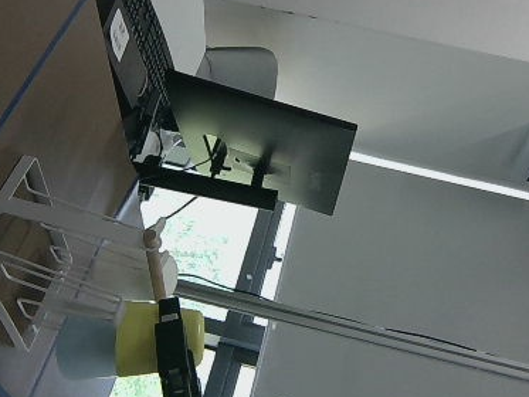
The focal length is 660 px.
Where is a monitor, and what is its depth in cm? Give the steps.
Location: (258, 142)
Opposite edges: (175, 120), (344, 170)
Span in the image = sqrt((344 - 175)**2 + (170 - 120)**2) = 176 px
Real span ~ 31.3 cm
Depth = focal length * real span / span in the image = 660 * 31.3 / 176 = 117.4 cm
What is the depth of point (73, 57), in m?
0.775
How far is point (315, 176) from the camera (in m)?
1.227
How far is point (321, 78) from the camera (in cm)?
264.4
